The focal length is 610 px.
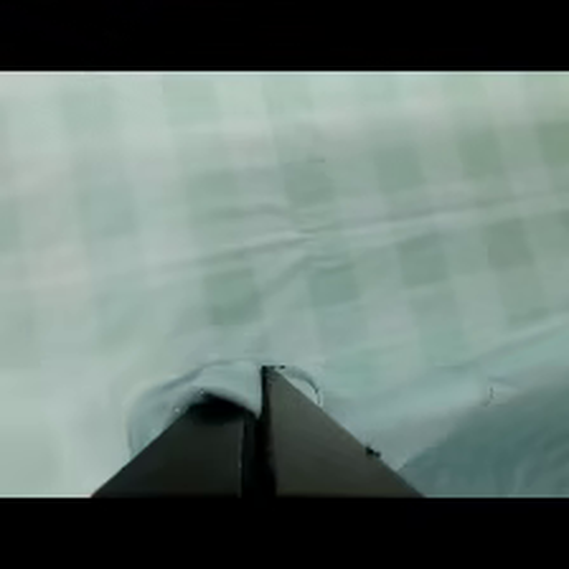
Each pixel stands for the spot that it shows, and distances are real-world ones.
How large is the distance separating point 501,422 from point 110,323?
304 mm

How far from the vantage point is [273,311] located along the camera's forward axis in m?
0.451

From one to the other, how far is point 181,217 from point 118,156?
66mm

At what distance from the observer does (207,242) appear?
45.3cm

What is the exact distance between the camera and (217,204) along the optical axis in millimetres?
461

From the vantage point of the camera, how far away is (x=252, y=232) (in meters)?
0.462

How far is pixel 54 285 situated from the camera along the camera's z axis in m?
0.423

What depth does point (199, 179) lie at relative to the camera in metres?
0.463

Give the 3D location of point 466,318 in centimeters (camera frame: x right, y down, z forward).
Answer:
(15.9, 1.9, 48.3)

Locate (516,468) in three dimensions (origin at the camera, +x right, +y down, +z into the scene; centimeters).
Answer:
(19.2, 13.3, 46.4)

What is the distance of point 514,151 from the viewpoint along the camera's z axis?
0.526m

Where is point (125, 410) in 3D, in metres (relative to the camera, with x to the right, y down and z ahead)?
(-0.095, 0.079, 0.414)

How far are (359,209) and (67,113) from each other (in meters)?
0.234

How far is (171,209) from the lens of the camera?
45.3cm

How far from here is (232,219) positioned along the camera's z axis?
461mm

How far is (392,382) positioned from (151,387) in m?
0.178

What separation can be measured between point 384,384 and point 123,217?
0.230m

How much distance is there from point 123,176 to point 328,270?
169 millimetres
